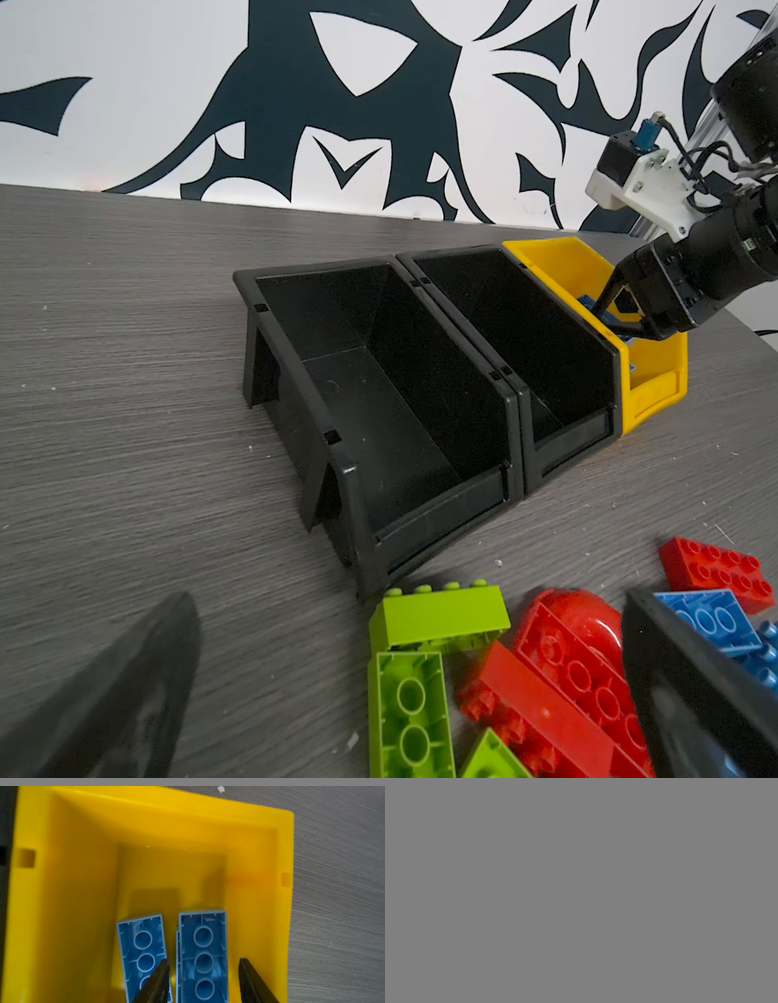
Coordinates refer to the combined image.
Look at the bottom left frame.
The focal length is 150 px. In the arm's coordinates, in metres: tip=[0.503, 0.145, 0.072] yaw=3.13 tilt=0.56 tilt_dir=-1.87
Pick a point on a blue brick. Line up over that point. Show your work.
Blue brick: at (203, 937)
Going straight down, the gripper lands at: (203, 962)
Offset right in the image ~ 0.001 m
Offset up in the image ~ 0.015 m
Image right, in the arm's axes = (cos(yaw), sin(yaw)) = (cos(3.13), sin(3.13)) = (-1.000, 0.012)
Image up, in the arm's axes = (-sin(yaw), cos(yaw)) = (-0.012, -1.000)
Move = offset right * image right + offset up * image up = 0.001 * (-1.000, 0.012) + 0.015 * (-0.012, -1.000) = (-0.001, -0.015) m
New position = tip + move = (0.503, 0.145) + (-0.001, -0.015) = (0.502, 0.130) m
Length of the move = sqrt((-0.001)**2 + (-0.015)**2) = 0.015 m
Lined up before the move (within 0.02 m)? 0.015 < 0.02, so yes
